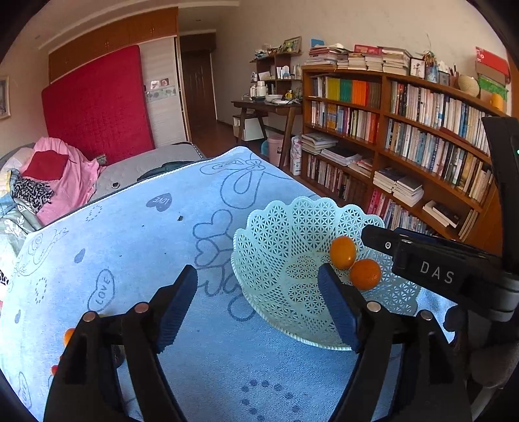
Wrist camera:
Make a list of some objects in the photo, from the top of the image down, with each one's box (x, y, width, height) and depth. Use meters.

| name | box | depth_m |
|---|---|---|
| picture frame | [278, 36, 24, 17] | 1.533 |
| white thermos | [256, 81, 11, 16] | 1.947 |
| wooden desk | [232, 100, 70, 68] | 1.570 |
| pink trash bin | [267, 133, 22, 33] | 2.133 |
| light blue plastic basket | [231, 197, 188, 153] | 0.245 |
| orange fruit | [330, 236, 26, 34] | 0.231 |
| orange fruit | [349, 259, 32, 31] | 0.198 |

